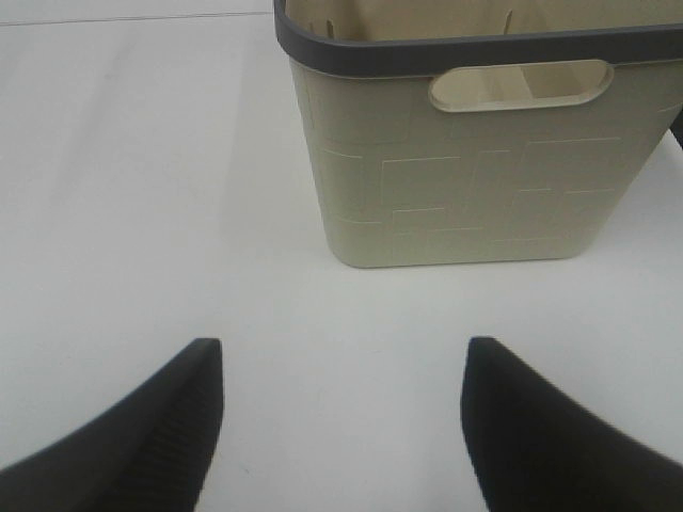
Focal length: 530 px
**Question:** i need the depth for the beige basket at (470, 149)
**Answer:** 30.9 cm

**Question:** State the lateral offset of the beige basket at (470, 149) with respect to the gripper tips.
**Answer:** right by 7.8 cm

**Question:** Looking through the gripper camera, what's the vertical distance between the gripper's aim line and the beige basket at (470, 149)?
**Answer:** up by 0.9 cm

